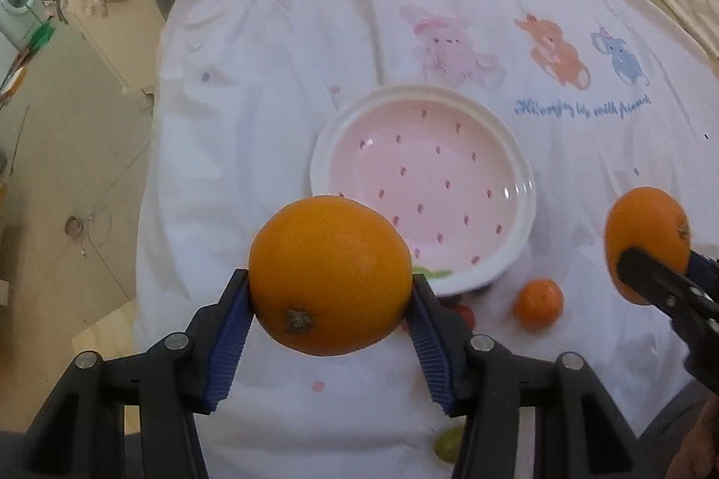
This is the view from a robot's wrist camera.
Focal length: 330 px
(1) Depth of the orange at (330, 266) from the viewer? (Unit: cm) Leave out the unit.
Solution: 9.7
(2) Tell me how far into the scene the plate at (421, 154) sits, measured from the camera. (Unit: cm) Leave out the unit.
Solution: 30.0
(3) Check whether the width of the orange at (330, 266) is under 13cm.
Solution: Yes.
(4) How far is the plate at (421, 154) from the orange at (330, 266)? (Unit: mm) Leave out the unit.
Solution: 230
